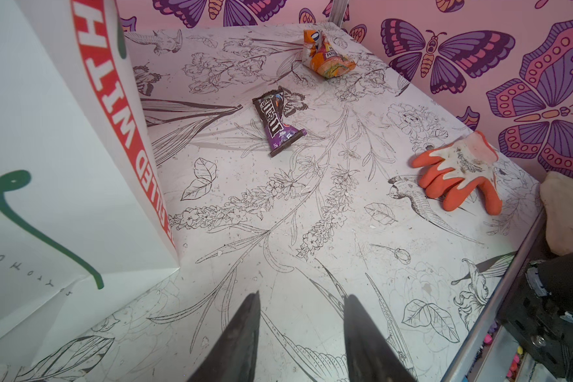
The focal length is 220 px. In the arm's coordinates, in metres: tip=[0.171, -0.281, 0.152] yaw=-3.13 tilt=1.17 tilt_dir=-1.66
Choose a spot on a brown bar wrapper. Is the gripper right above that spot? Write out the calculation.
Brown bar wrapper: pixel (280, 122)
Going straight down, the gripper lands at: (268, 343)
Offset right in the image ≈ -0.012 m, after correcting for the viewing angle (in raw pixels, the point is right of the landing spot)
Offset up in the image ≈ 0.252 m
Image right, in the arm's axes = (cos(yaw), sin(yaw)) = (cos(-3.13), sin(-3.13)) = (-1.000, -0.012)
Image up, in the arm's axes = (-sin(yaw), cos(yaw)) = (0.012, -1.000)
Move = offset right · image right + offset up · image up = -0.012 · (-1.000, -0.012) + 0.252 · (0.012, -1.000) = (0.015, -0.252) m
Goal = tip + move = (0.171, -0.281) + (0.015, -0.252) = (0.186, -0.533) m
Length of the move = √(0.015² + (-0.252)²) = 0.252 m
Lined up (within 0.02 m)? 0.252 ≥ 0.02, so no
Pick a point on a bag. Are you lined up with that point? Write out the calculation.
Bag: pixel (50, 160)
Going straight down, the gripper lands at: (268, 343)
Offset right in the image ≈ -0.120 m
Offset up in the image ≈ 0.049 m
Image right, in the arm's axes = (cos(yaw), sin(yaw)) = (cos(-3.13), sin(-3.13)) = (-1.000, -0.012)
Image up, in the arm's axes = (-sin(yaw), cos(yaw)) = (0.012, -1.000)
Move = offset right · image right + offset up · image up = -0.120 · (-1.000, -0.012) + 0.049 · (0.012, -1.000) = (0.121, -0.048) m
Goal = tip + move = (0.171, -0.281) + (0.121, -0.048) = (0.292, -0.329) m
Length of the move = √(0.121² + (-0.048)²) = 0.130 m
Lined up (within 0.02 m)? 0.130 ≥ 0.02, so no
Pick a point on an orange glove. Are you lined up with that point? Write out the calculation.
Orange glove: pixel (460, 173)
Going straight down, the gripper lands at: (268, 343)
Offset right in the image ≈ 0.303 m
Offset up in the image ≈ 0.227 m
Image right, in the arm's axes = (cos(yaw), sin(yaw)) = (cos(-3.13), sin(-3.13)) = (-1.000, -0.012)
Image up, in the arm's axes = (-sin(yaw), cos(yaw)) = (0.012, -1.000)
Move = offset right · image right + offset up · image up = 0.303 · (-1.000, -0.012) + 0.227 · (0.012, -1.000) = (-0.300, -0.231) m
Goal = tip + move = (0.171, -0.281) + (-0.300, -0.231) = (-0.129, -0.512) m
Length of the move = √((-0.300)² + (-0.231)²) = 0.379 m
Lined up (within 0.02 m)? 0.379 ≥ 0.02, so no
